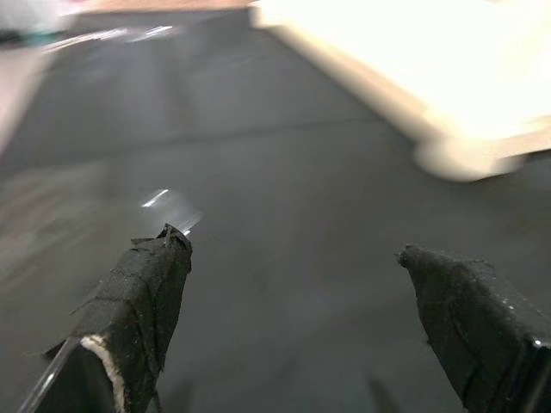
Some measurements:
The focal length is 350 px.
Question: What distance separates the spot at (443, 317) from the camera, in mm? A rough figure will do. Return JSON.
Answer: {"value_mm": 83}

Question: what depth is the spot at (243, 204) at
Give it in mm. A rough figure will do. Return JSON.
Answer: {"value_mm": 218}

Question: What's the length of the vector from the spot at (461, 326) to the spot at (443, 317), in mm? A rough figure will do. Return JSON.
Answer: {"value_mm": 6}

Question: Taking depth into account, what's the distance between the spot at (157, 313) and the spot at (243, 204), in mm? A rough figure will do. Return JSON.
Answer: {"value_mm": 144}

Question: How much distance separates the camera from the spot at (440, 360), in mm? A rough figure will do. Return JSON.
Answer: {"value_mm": 83}

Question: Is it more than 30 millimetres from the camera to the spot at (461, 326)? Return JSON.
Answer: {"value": true}

